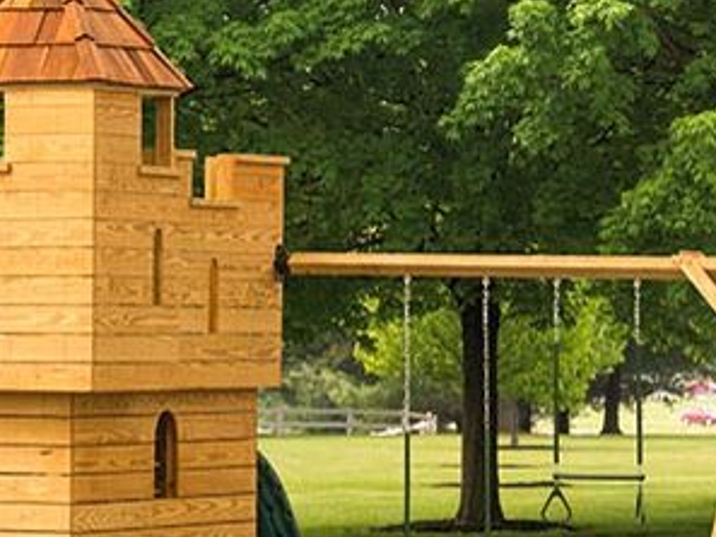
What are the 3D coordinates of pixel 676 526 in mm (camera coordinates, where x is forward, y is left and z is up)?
(40262, -3868, -3137)

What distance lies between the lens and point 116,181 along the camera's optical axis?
20873 millimetres

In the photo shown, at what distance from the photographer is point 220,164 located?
22209mm

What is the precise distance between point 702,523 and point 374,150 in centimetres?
1058

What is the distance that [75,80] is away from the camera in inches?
818

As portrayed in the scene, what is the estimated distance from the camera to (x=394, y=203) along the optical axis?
31.4 metres

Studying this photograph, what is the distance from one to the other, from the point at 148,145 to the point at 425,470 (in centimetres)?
2199

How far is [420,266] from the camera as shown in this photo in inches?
869

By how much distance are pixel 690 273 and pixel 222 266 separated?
3.08m

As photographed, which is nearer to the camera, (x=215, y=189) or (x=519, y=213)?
(x=215, y=189)

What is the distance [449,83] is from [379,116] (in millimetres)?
1038

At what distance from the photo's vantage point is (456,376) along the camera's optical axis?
6309cm

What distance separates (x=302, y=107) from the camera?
32.8m

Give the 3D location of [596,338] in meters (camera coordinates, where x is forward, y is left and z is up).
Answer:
(67.86, -4.88, -1.43)

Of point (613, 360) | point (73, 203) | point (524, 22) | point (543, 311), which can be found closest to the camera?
point (73, 203)

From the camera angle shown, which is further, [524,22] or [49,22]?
[524,22]

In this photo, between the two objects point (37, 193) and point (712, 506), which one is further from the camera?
point (712, 506)

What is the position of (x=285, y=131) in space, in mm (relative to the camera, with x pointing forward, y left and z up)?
(32223, 705, 1338)

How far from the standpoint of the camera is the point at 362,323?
126 ft

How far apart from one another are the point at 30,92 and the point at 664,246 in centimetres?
1035

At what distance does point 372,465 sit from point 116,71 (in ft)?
129

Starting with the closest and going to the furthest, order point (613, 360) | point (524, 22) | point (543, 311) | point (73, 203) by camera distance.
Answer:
point (73, 203) → point (524, 22) → point (543, 311) → point (613, 360)

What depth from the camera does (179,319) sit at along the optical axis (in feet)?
70.5
